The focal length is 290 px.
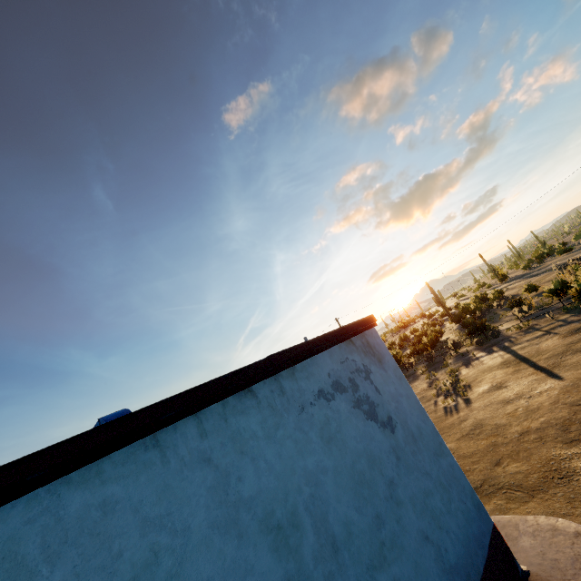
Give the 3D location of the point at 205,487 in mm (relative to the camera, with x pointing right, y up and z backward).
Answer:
(-851, -1979, -2912)

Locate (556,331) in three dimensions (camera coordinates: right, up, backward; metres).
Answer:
(15.44, -2.40, -16.89)

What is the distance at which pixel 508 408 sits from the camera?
11.0 m

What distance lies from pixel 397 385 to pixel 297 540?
3.36m

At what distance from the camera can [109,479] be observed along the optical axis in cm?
253

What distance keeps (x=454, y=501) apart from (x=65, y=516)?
5560 millimetres

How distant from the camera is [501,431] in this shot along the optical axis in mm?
9703

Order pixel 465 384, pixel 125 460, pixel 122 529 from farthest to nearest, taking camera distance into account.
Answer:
pixel 465 384 → pixel 125 460 → pixel 122 529

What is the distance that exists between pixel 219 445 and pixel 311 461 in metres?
1.30

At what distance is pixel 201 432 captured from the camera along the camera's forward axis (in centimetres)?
316

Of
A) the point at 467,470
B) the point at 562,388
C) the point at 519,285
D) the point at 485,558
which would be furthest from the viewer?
the point at 519,285

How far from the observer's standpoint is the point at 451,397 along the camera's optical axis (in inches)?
578

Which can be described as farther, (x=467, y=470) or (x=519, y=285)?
(x=519, y=285)

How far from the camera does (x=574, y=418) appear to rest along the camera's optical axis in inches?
327

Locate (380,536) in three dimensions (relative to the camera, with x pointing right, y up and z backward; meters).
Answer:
(1.17, -3.20, -3.77)

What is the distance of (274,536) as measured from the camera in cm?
305

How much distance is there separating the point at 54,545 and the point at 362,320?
521 centimetres

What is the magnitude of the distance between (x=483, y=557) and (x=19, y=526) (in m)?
6.20

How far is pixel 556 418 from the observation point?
8750 mm

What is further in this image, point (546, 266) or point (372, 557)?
point (546, 266)

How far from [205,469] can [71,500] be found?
3.67ft

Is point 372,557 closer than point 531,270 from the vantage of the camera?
Yes

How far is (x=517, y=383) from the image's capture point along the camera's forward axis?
12859 millimetres
